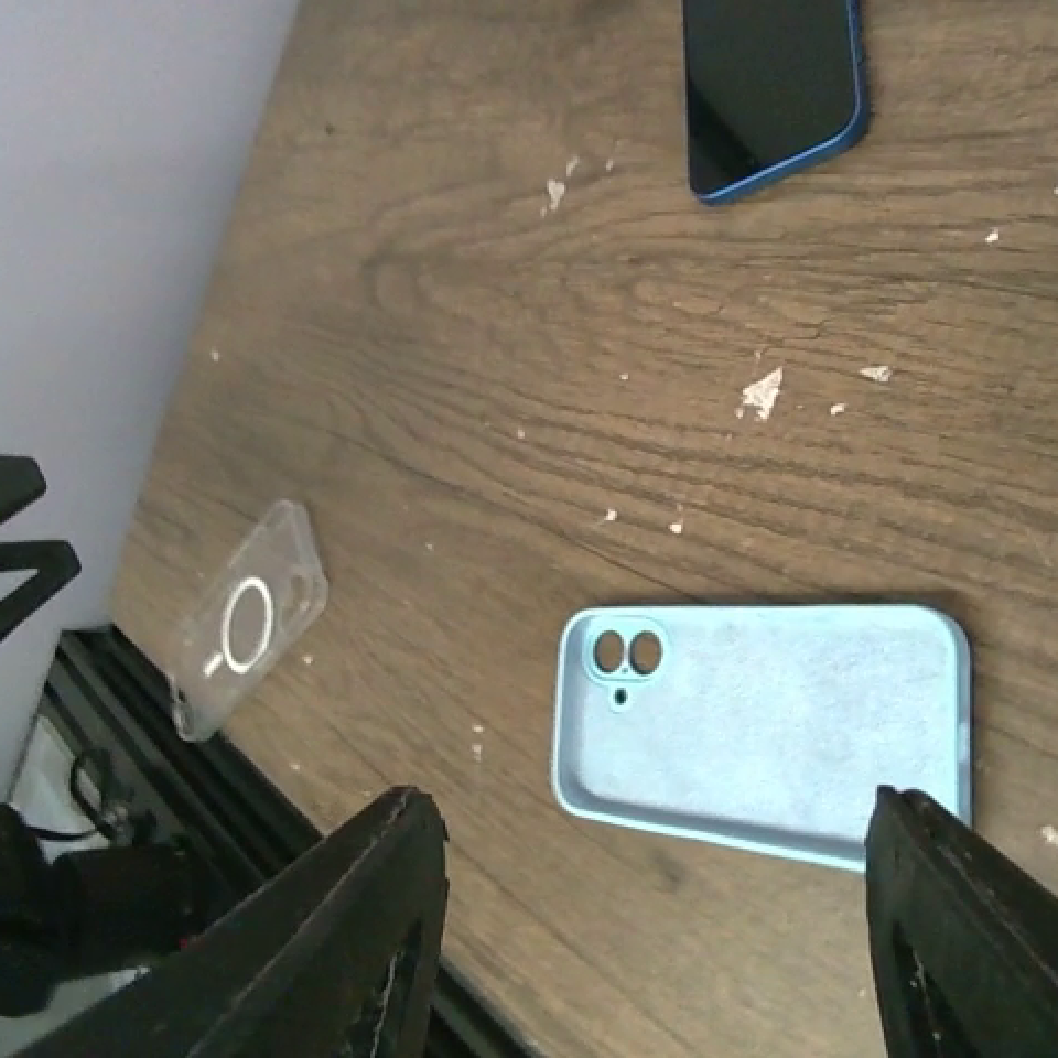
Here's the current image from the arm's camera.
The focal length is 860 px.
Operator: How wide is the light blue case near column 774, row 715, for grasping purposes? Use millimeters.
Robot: Somewhere near 77 millimeters.
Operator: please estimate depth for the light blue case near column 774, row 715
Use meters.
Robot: I'd estimate 0.277 meters.
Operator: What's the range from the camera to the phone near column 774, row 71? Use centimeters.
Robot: 31.9 centimeters or so.
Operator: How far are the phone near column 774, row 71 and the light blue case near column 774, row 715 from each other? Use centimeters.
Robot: That's roughly 23.4 centimeters.
